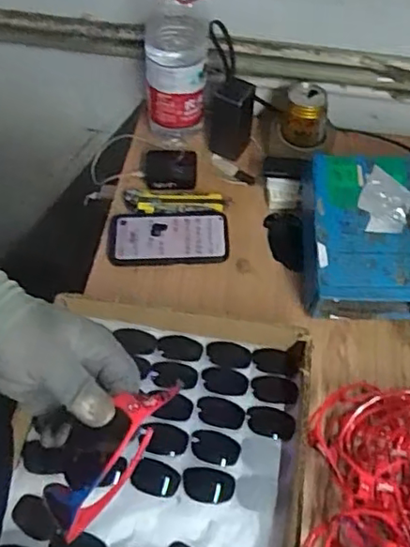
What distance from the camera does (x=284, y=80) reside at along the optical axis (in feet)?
2.929

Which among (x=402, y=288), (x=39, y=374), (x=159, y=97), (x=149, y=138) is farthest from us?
(x=149, y=138)

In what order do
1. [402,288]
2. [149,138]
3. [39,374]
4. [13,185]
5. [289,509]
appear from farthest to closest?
[13,185], [149,138], [402,288], [289,509], [39,374]

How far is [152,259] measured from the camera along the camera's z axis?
824 mm

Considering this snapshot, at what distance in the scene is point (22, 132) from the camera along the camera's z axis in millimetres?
1105

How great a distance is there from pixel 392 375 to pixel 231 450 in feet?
0.758

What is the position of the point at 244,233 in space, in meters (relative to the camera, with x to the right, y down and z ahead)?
(0.058, -0.060, 0.859)

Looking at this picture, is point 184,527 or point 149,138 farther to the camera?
point 149,138

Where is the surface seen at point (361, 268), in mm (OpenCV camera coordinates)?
(192, -6, 720)

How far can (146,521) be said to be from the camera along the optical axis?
0.658 m

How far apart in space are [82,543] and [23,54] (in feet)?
2.275

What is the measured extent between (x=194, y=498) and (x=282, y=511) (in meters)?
0.094

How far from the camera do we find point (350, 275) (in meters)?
0.719

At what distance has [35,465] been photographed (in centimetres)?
67.4

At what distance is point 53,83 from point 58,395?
698mm

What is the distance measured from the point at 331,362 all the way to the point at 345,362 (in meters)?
0.018

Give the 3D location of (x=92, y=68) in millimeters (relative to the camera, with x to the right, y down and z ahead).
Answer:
(-182, -329, 927)

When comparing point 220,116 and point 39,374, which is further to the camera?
point 220,116

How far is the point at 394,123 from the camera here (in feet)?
3.184

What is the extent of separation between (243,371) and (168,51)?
1.416 feet

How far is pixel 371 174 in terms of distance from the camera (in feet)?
2.464

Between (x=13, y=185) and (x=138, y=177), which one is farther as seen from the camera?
(x=13, y=185)

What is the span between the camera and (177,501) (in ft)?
2.190
